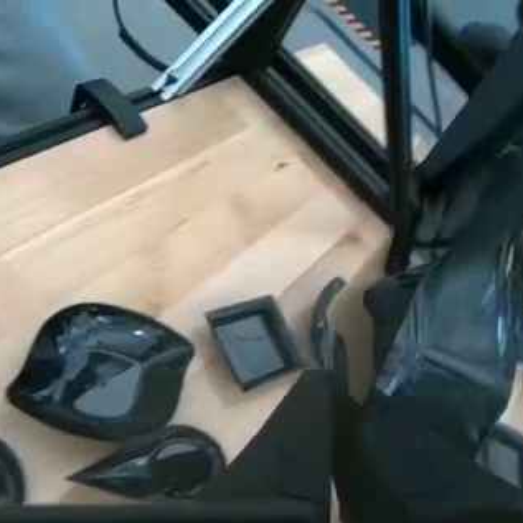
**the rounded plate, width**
~0.089 m

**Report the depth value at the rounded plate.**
~0.309 m

